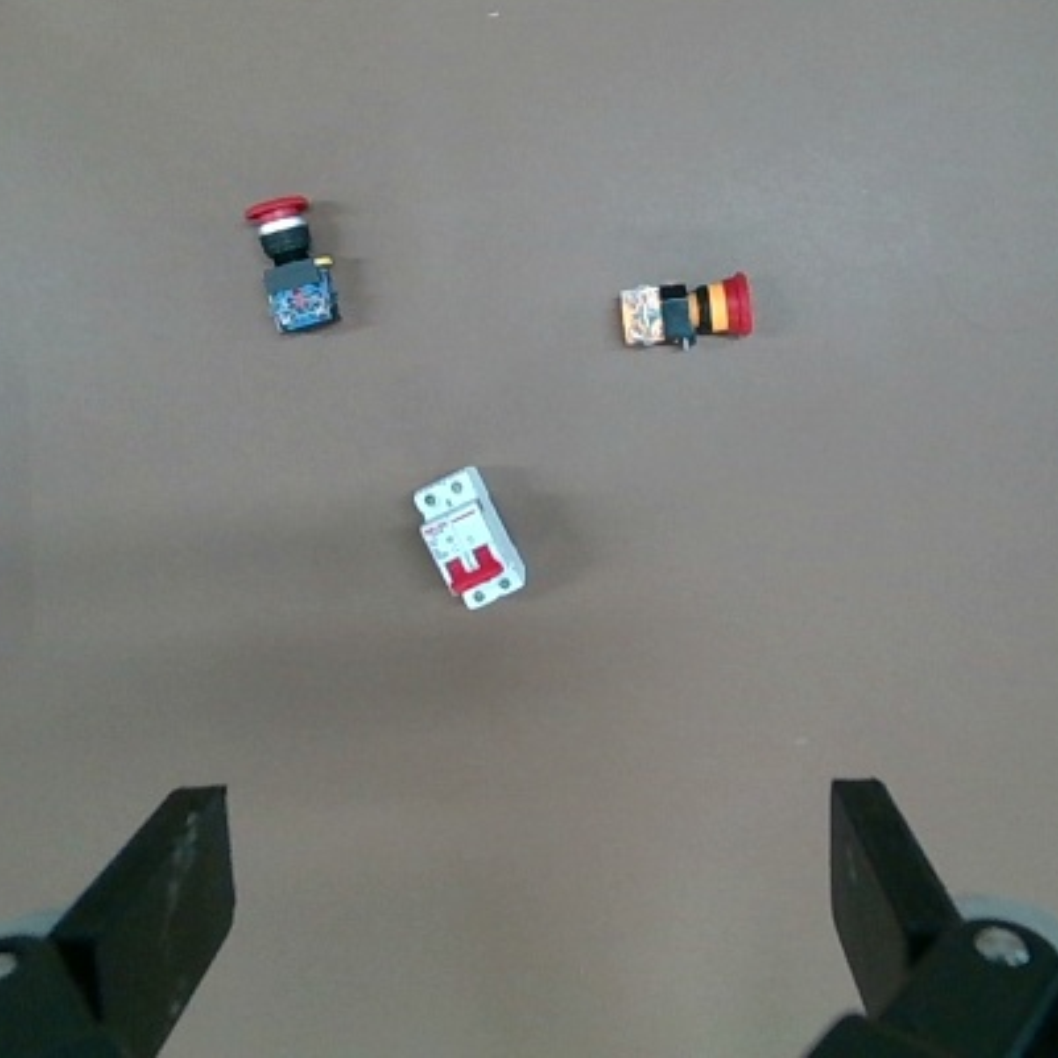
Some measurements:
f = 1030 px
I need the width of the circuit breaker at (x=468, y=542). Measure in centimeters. About 5 centimeters.
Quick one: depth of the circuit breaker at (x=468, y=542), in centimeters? About 58 centimeters.
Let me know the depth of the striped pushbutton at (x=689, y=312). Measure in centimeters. About 61 centimeters.
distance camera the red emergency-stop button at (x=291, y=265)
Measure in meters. About 0.60 meters.
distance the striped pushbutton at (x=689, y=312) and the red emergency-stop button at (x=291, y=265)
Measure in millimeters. About 238 millimeters.
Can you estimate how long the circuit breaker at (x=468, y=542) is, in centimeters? About 8 centimeters.
